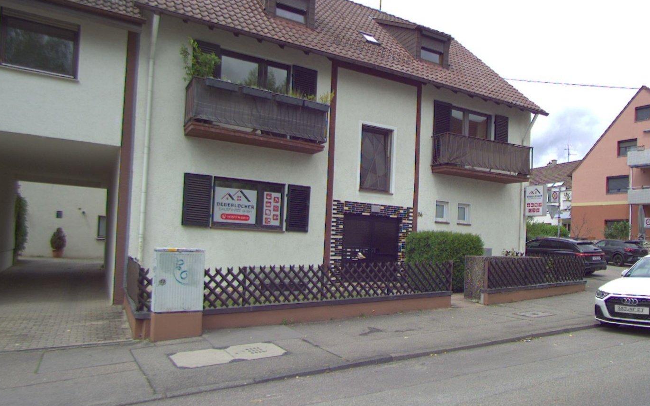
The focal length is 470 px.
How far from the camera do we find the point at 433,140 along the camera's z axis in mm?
15164

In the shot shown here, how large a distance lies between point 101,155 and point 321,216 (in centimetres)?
628

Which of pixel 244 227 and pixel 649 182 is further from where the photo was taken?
pixel 649 182

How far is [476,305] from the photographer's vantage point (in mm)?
10492

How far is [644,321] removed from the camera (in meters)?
7.55

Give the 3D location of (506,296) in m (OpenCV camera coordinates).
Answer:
(4.64, 2.30, 11.56)

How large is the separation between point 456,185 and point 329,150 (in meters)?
4.96

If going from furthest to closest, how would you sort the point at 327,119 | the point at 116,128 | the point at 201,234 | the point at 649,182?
the point at 649,182
the point at 327,119
the point at 201,234
the point at 116,128

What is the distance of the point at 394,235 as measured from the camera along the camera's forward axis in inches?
584

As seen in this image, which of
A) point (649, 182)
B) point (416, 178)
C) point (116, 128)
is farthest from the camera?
point (649, 182)

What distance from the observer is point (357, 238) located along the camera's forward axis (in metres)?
14.1

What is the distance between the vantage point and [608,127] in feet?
123

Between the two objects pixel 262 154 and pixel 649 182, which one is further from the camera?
pixel 649 182

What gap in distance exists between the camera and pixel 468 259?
11.9 meters

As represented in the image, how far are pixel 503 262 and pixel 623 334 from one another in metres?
4.51

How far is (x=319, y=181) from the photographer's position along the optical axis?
532 inches

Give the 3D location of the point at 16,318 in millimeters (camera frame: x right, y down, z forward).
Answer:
(-5670, 2061, 8921)

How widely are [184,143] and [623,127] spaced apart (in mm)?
37166

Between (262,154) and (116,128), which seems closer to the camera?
(116,128)

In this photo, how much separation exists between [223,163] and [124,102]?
2605 mm

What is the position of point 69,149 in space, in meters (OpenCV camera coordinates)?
(-6.52, -1.31, 12.49)

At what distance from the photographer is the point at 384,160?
1481 centimetres

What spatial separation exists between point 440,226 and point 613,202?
94.6 feet
